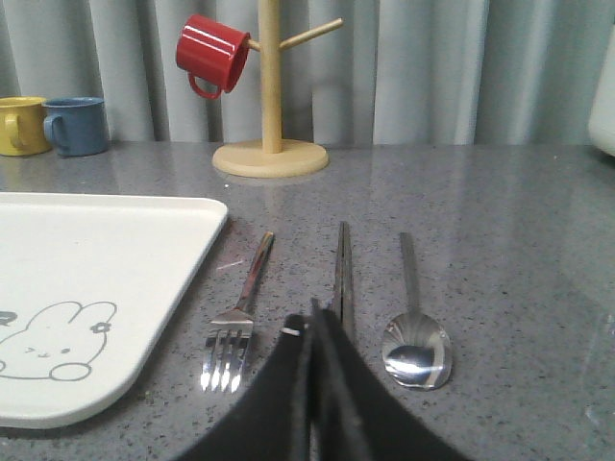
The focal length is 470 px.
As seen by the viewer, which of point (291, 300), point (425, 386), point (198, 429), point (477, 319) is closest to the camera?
point (198, 429)

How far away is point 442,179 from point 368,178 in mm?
84

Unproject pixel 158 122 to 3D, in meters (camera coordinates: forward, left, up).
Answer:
(0.731, 0.225, 0.149)

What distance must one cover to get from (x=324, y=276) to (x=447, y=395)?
0.421ft

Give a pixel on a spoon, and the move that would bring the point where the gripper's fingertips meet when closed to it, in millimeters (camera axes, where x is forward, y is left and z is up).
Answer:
(414,330), offset (153, -60, -31)

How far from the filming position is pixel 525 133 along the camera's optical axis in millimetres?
682

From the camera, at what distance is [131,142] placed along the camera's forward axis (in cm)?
70.6

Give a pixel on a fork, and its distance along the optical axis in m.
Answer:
(240, 313), 0.272 m

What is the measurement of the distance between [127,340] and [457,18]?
0.577 m

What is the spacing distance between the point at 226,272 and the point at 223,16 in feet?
1.477

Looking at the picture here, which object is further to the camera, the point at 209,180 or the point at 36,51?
the point at 36,51

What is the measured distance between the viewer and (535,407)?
222 mm

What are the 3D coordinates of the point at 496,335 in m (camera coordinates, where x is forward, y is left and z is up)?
(0.273, -0.110, -0.067)

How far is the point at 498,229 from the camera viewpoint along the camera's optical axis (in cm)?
41.3

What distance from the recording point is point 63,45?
68.7cm

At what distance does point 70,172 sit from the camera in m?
0.567

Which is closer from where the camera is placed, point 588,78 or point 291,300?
point 291,300

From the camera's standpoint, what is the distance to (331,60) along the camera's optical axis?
0.651 meters

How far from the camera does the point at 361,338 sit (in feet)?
0.891
